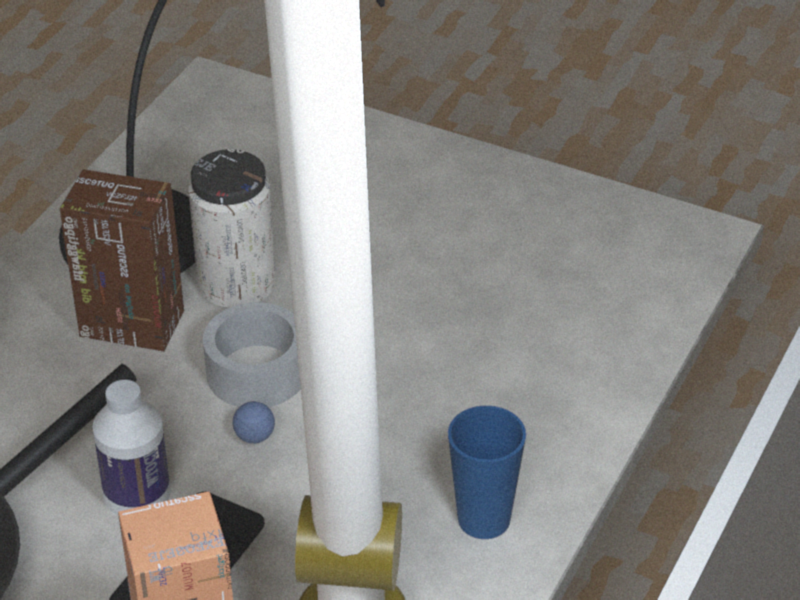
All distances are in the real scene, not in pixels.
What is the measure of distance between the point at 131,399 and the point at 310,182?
0.524 m

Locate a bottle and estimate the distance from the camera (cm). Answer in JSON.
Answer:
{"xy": [130, 450], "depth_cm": 176.6}

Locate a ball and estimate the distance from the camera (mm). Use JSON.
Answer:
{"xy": [253, 422], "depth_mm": 1867}

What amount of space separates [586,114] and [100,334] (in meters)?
1.851

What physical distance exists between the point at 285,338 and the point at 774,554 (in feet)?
1.675

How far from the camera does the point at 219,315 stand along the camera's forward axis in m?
1.955

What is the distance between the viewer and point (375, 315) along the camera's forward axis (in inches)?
79.70

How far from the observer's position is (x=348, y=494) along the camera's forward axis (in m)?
1.546

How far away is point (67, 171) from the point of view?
357.6cm

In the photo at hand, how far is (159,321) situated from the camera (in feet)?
6.427

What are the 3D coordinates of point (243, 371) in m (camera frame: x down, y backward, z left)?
(0.067, -1.897, 0.147)

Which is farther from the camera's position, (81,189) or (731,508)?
(81,189)

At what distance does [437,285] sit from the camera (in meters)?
2.057

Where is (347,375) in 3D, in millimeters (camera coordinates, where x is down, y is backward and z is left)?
(54, -1437, 37)

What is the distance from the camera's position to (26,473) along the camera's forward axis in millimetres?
1812

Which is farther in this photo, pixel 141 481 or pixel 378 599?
pixel 141 481

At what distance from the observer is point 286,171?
1.295 metres

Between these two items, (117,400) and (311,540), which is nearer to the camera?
(311,540)

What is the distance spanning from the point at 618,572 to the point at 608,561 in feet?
0.079
